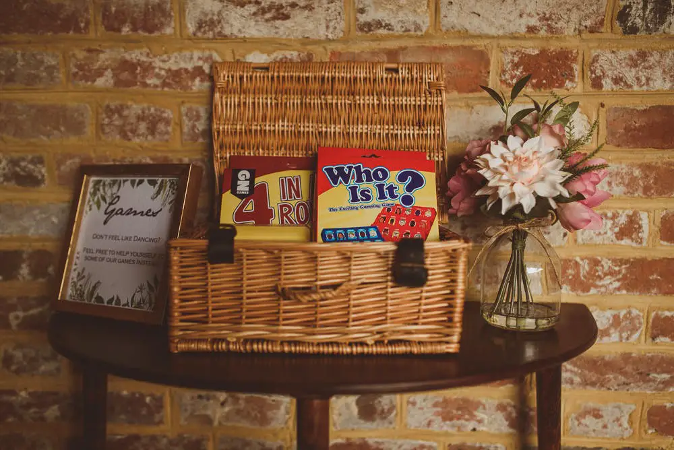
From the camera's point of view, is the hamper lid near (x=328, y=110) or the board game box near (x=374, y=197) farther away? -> The hamper lid
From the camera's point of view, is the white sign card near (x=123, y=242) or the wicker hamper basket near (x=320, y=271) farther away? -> The white sign card
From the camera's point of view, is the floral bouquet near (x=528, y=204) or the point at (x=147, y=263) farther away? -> The point at (x=147, y=263)
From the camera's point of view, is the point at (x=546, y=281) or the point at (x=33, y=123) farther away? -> The point at (x=33, y=123)
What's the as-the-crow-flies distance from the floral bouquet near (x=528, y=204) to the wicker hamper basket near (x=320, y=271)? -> Approximately 304 millimetres
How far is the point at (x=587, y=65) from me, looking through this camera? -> Approximately 1104 millimetres
